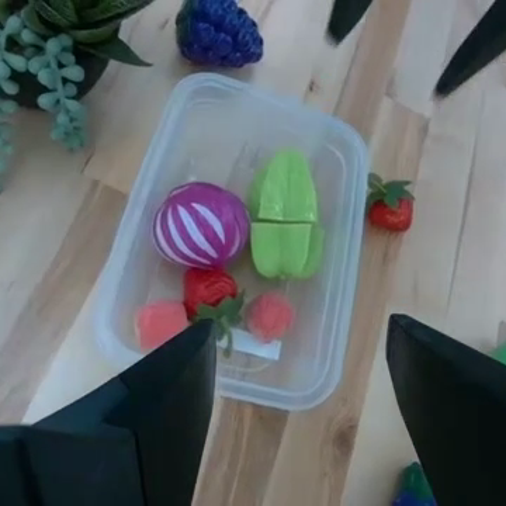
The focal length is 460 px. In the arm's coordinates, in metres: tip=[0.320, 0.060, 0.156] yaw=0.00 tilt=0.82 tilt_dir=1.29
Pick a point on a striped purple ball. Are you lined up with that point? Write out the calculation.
Striped purple ball: pixel (201, 219)
Going straight down, the gripper lands at: (193, 407)
Offset right in the picture ~ -0.010 m
Offset up in the picture ~ 0.086 m
Picture right, in the arm's axes = (cos(yaw), sin(yaw)) = (cos(0.00), sin(0.00)) = (1.000, 0.000)
Picture up, in the arm's axes = (-sin(yaw), cos(yaw)) = (0.000, 1.000)
Move = offset right * picture right + offset up * picture up = -0.010 * (1.000, 0.000) + 0.086 * (0.000, 1.000) = (-0.010, 0.086) m
New position = tip + move = (0.320, 0.060) + (-0.010, 0.086) = (0.310, 0.146) m
Length of the move = sqrt((-0.010)**2 + 0.086**2) = 0.087 m
Lined up (within 0.02 m)? 0.087 >= 0.02, so no
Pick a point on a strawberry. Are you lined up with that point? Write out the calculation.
Strawberry: pixel (391, 201)
Going straight down, the gripper lands at: (193, 407)
Offset right in the picture ~ 0.117 m
Offset up in the picture ~ 0.130 m
Picture right, in the arm's axes = (cos(yaw), sin(yaw)) = (cos(0.00), sin(0.00)) = (1.000, 0.000)
Picture up, in the arm's axes = (-sin(yaw), cos(yaw)) = (0.000, 1.000)
Move = offset right * picture right + offset up * picture up = 0.117 * (1.000, 0.000) + 0.130 * (0.000, 1.000) = (0.117, 0.130) m
New position = tip + move = (0.320, 0.060) + (0.117, 0.130) = (0.437, 0.190) m
Length of the move = sqrt(0.117**2 + 0.130**2) = 0.175 m
Lined up (within 0.02 m)? 0.175 >= 0.02, so no
